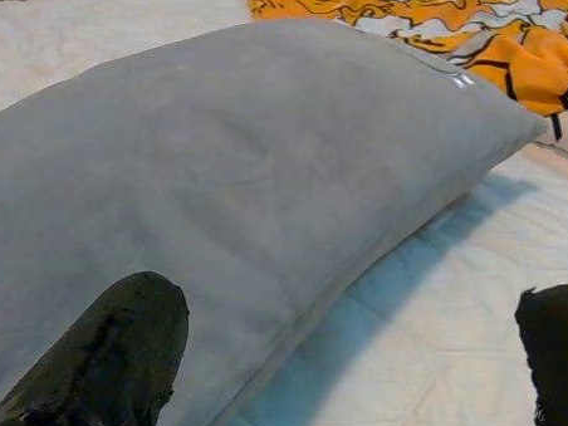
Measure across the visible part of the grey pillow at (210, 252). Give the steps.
True span ≈ 18.0 cm
Opposite edges: (57, 86), (296, 344)
Span in pixels = √((296 − 57)² + (344 − 86)²) = 352 px
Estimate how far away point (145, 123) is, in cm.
22.2
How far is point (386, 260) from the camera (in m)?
0.365
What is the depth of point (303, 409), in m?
0.280
